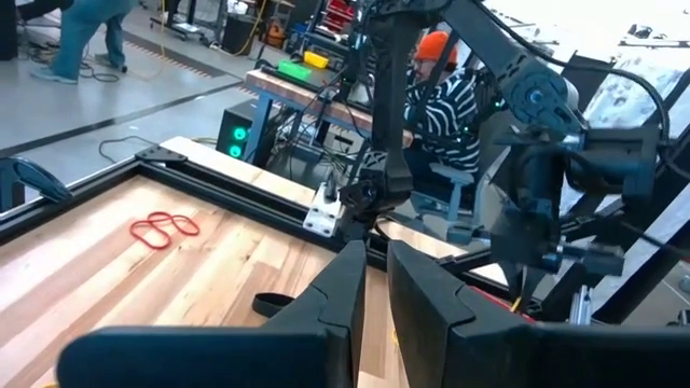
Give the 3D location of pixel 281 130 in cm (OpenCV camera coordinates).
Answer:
(-45.1, -45.6, 241.4)

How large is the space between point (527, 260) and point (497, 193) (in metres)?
0.081

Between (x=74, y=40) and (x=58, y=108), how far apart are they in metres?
0.666

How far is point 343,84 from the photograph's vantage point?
1634 millimetres

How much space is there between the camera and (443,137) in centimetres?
168.9

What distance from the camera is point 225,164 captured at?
689 mm

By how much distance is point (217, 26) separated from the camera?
5243 millimetres

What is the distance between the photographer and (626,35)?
368.6 centimetres

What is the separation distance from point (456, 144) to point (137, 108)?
2.573m

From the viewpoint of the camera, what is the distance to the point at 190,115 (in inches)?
120.90

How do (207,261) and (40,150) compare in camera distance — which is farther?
(40,150)

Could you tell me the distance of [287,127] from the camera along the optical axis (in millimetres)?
2562

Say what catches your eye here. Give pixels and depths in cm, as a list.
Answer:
- seated person (442,96): 166.1 cm

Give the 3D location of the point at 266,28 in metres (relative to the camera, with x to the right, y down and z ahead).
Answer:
(-1.247, -2.615, 5.395)

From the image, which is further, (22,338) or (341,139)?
(341,139)

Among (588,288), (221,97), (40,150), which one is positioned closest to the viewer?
(588,288)

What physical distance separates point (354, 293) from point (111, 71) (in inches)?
162.78

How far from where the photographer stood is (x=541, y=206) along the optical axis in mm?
374
